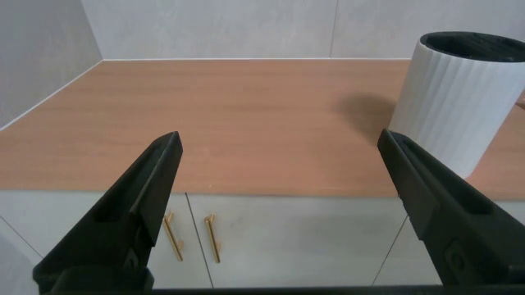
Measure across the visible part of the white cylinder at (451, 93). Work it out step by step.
True span ≈ 14.5 cm
Endpoints: (409, 67), (500, 124)
Span in pixels = √((500 − 409)² + (124 − 67)²) = 107 px
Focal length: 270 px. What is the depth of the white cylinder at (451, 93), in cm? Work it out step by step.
Depth = focal length × true span / span in pixels = 270 × 14.5 / 107 = 36.6 cm
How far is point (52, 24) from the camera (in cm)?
68.5
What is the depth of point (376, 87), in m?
0.704
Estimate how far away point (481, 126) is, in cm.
36.2
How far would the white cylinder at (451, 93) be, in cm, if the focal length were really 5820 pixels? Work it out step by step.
Depth = focal length × true span / span in pixels = 5820 × 14.5 / 107 = 788.7 cm
